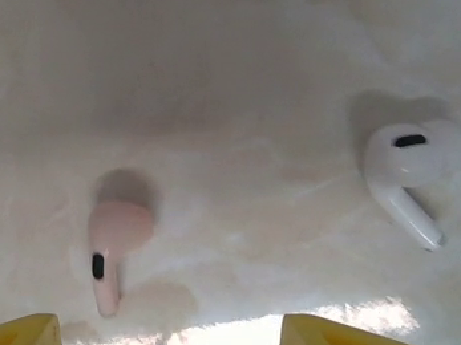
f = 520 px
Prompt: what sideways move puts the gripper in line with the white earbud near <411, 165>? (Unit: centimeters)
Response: 5.3 cm right

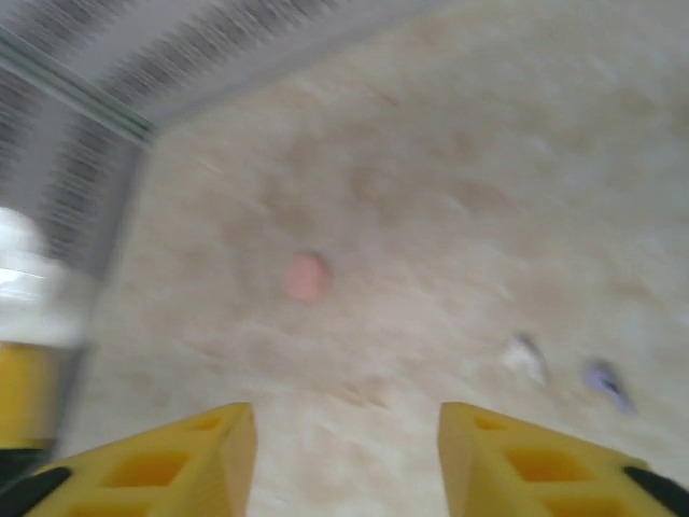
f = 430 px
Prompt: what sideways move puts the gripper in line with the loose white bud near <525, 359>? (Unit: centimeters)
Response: 13.3 cm right

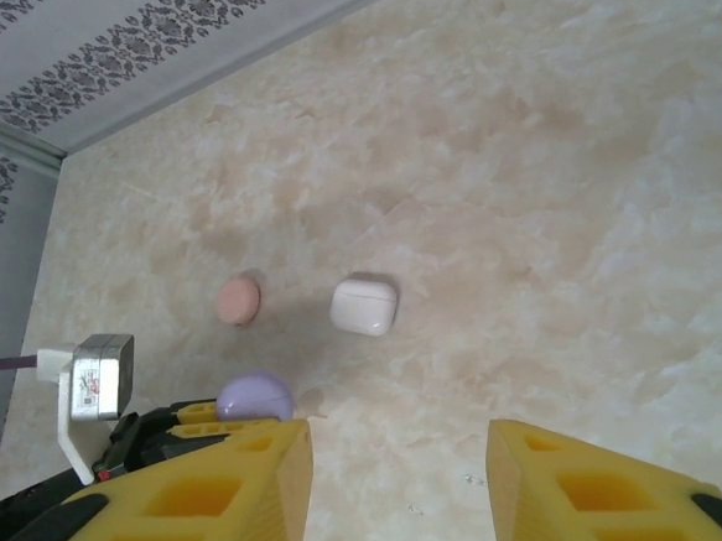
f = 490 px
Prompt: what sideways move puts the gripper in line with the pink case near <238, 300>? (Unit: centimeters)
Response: 15.6 cm left

